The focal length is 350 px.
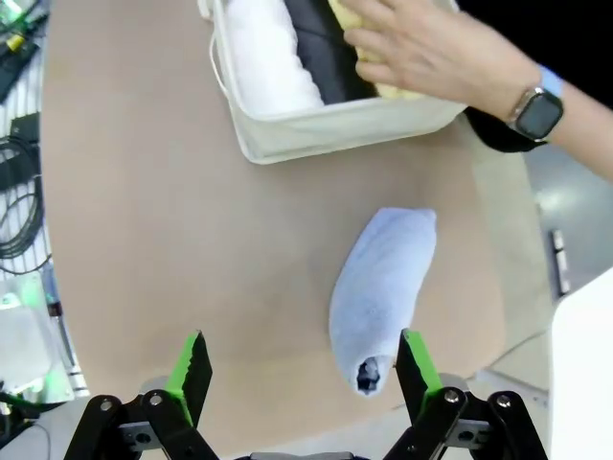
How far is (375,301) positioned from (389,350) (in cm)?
6.0

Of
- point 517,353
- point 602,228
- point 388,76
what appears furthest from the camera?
point 602,228

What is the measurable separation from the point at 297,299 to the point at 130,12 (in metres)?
0.493

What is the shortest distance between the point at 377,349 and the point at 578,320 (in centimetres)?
55.1

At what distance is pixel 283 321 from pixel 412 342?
0.994 ft

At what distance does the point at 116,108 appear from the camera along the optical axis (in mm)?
395

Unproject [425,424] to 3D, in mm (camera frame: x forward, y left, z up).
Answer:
(81, -32, -50)

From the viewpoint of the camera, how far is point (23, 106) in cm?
49.7

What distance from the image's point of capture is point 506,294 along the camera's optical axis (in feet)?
4.923

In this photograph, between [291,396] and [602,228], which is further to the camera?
[602,228]

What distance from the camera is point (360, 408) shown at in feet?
1.388

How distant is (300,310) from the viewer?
418mm

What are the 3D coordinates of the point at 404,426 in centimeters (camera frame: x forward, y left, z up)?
(143.2, -46.1, -89.3)

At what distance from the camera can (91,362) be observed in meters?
0.371

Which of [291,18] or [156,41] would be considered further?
[156,41]

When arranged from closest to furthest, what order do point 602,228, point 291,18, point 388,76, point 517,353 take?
1. point 388,76
2. point 291,18
3. point 517,353
4. point 602,228

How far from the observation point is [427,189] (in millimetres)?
454

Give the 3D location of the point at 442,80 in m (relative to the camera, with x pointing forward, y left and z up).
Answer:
(0.248, -0.110, 0.127)

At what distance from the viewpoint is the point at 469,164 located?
46.9 centimetres

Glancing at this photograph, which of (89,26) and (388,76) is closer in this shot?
(388,76)

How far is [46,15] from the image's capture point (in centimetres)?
49.9

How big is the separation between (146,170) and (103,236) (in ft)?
0.326

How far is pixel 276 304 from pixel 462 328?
0.874 ft
